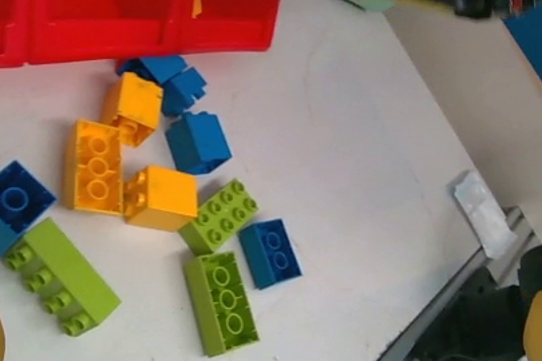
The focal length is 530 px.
If a bug swapped left and right in a detector, which object would it wrongly call the left one, the blue square brick near (194, 138) or the lime long brick near (72, 292)?
A. the blue square brick
B. the lime long brick
Answer:
A
Which object has less sideways clearance from the picture's left border, the lime long brick near (72, 292) or the blue square brick near (194, 138)?
A. the blue square brick
B. the lime long brick
Answer:
B
